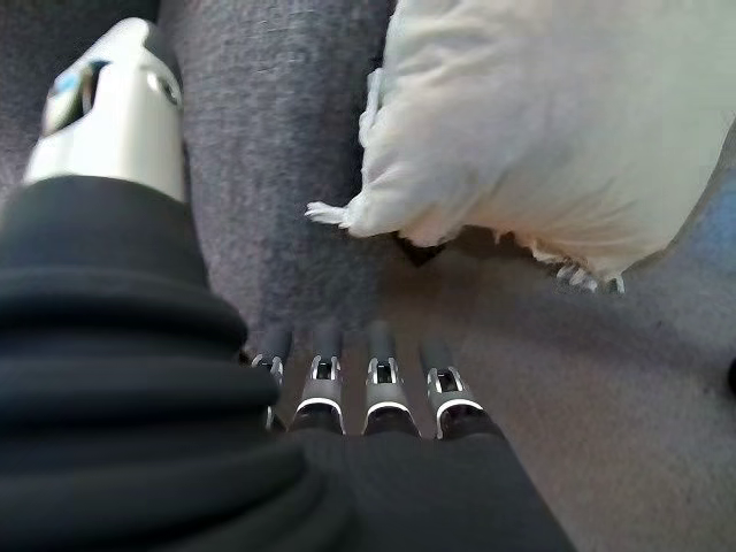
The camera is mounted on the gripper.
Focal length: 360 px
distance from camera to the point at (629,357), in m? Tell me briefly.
Around 0.435 metres.
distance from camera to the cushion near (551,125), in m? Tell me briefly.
Around 0.249 metres.
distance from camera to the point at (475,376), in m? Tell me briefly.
Around 0.575 metres.
